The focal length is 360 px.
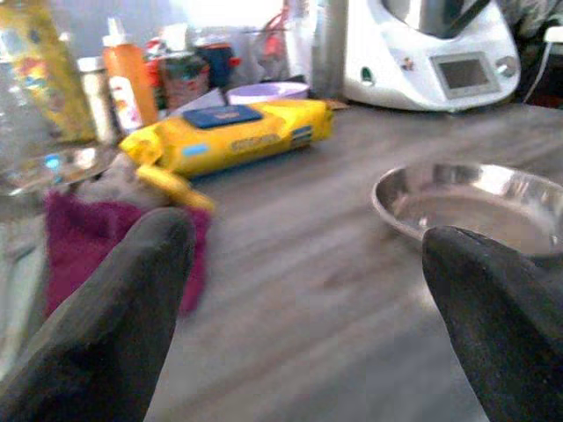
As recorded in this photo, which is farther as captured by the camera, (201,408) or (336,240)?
(336,240)

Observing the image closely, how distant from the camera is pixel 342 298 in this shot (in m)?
0.225

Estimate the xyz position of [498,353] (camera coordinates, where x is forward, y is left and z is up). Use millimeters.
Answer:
(68, -41, -28)

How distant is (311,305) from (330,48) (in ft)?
2.142

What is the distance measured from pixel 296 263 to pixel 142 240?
0.627 ft

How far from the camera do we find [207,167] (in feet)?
1.270

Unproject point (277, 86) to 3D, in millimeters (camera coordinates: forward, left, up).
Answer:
(640, 14, 224)

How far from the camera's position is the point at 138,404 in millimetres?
69

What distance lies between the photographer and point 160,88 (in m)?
0.536

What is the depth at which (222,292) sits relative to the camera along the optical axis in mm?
238

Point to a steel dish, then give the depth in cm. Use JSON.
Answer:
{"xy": [475, 207], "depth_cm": 29.5}

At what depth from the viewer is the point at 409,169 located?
317 mm

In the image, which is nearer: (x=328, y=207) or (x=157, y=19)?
(x=328, y=207)

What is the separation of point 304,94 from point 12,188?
16.52 inches

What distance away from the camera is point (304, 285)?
0.782 ft

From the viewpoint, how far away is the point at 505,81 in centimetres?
61.3

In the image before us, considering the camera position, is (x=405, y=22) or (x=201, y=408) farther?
(x=405, y=22)

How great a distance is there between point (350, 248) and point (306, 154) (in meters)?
0.222
